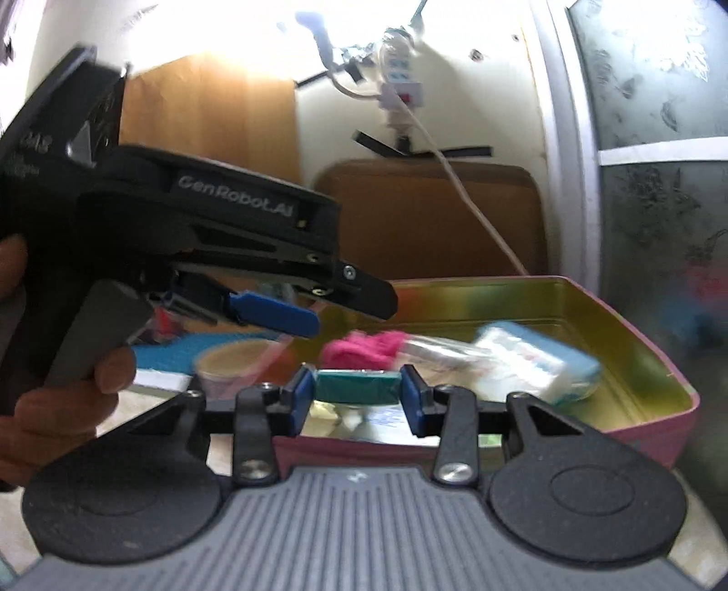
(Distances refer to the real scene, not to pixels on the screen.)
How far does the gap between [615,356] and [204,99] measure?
2.329ft

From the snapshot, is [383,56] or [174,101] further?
[174,101]

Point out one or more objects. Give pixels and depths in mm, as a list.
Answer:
- teal pineapple-print tissue packet [357, 387]: 131 mm
- pink tin [625, 363]: 220 mm

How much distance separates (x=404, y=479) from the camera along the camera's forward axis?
2.17 inches

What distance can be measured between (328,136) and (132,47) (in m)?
0.552

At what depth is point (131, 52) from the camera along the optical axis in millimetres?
488

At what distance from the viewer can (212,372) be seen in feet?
0.898

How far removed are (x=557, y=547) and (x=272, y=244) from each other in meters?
0.094

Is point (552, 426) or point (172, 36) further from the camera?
point (172, 36)

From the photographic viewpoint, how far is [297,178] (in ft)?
1.712

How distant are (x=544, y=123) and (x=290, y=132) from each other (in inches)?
16.79

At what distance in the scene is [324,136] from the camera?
510 millimetres

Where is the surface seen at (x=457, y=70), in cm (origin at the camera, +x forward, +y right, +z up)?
(45.9, 17.2, 37.0)

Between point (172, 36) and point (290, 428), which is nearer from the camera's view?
point (290, 428)

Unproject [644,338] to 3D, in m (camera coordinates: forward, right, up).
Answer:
(0.194, 0.231, -0.038)

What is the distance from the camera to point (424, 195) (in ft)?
1.587

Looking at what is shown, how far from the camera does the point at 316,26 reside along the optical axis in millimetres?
374

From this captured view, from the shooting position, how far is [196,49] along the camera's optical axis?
0.480 m
